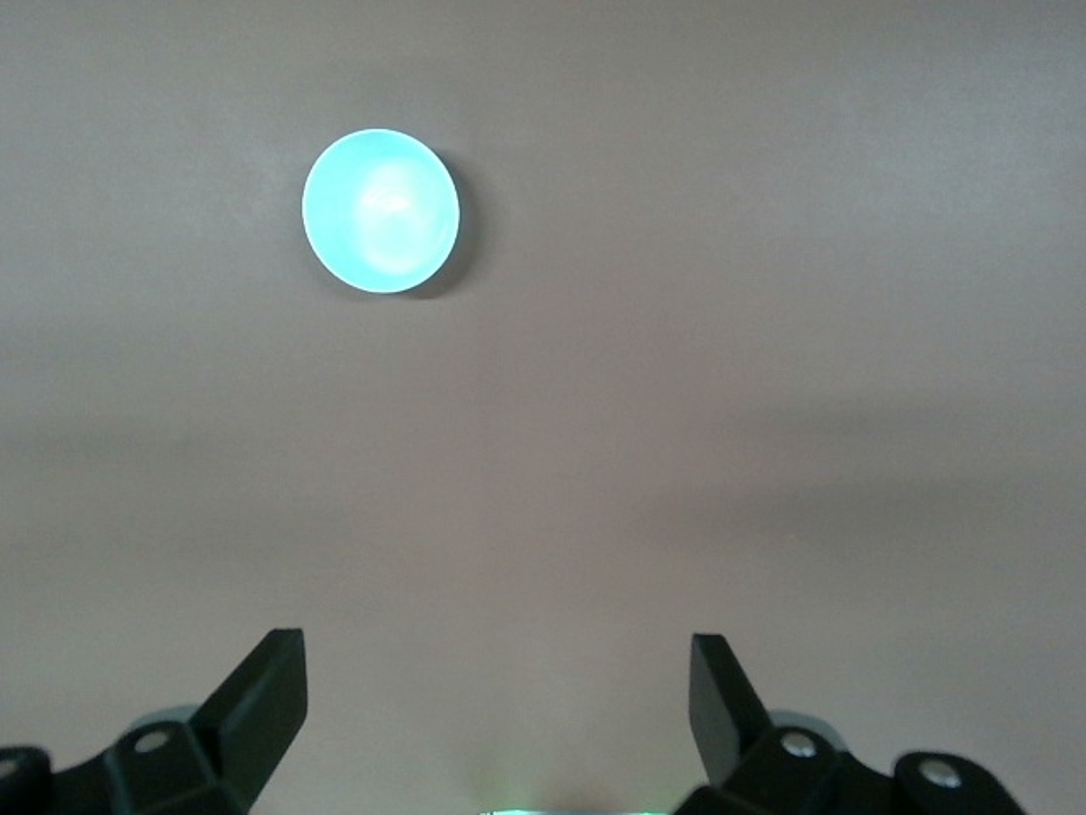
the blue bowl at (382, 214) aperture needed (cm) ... 12.0
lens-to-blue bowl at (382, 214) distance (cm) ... 53.6
